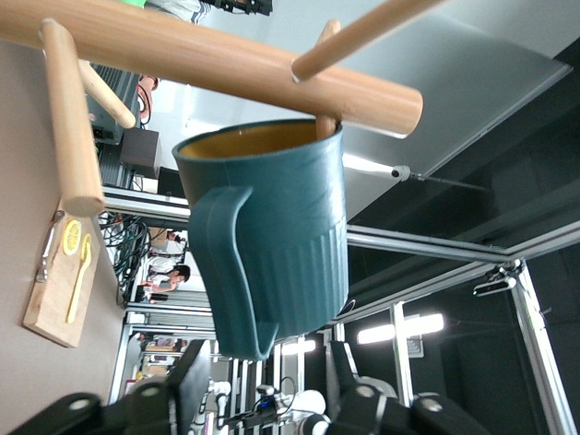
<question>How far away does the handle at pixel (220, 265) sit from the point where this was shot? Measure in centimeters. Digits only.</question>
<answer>12.7</answer>
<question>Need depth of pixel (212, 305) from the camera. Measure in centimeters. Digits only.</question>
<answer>13.6</answer>
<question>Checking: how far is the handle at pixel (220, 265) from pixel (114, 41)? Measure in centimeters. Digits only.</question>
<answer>9.6</answer>
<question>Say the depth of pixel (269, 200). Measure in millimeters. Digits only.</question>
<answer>142</answer>
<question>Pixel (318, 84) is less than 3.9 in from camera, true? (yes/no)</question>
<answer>no</answer>
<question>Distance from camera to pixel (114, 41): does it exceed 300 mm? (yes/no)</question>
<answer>no</answer>
